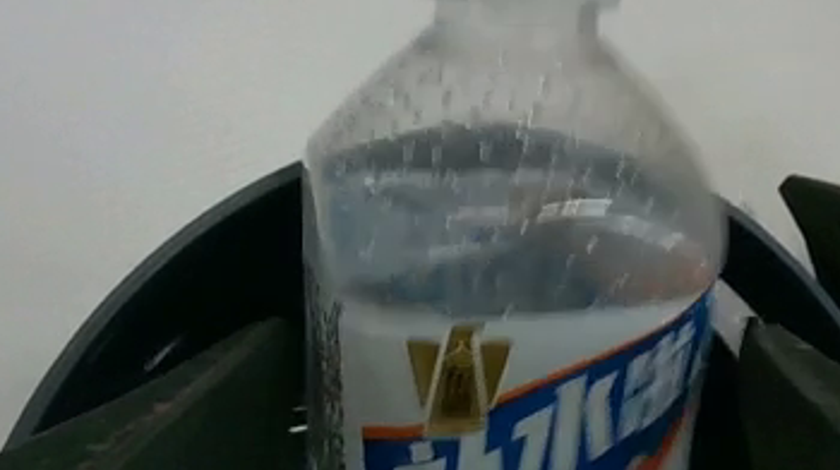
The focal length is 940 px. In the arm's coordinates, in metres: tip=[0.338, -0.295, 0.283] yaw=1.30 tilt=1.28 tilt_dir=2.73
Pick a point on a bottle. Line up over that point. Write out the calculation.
Bottle: at (512, 224)
Where the gripper would land: (513, 343)
Gap right in the image ≈ -0.011 m
Gap up in the image ≈ 0.008 m
Image right, in the arm's axes = (cos(yaw), sin(yaw)) = (cos(1.30), sin(1.30)) = (0.267, 0.964)
Image up, in the arm's axes = (-sin(yaw), cos(yaw)) = (-0.964, 0.267)
Move = gap right × image right + gap up × image up = -0.011 × (0.267, 0.964) + 0.008 × (-0.964, 0.267) = (-0.011, -0.008) m
Target = tip + move = (0.338, -0.295) + (-0.011, -0.008) = (0.327, -0.303) m
Distance to move = √((-0.011)² + (-0.008)²) = 0.014 m
Lined up already (within 0.02 m)? 0.014 < 0.02, so yes
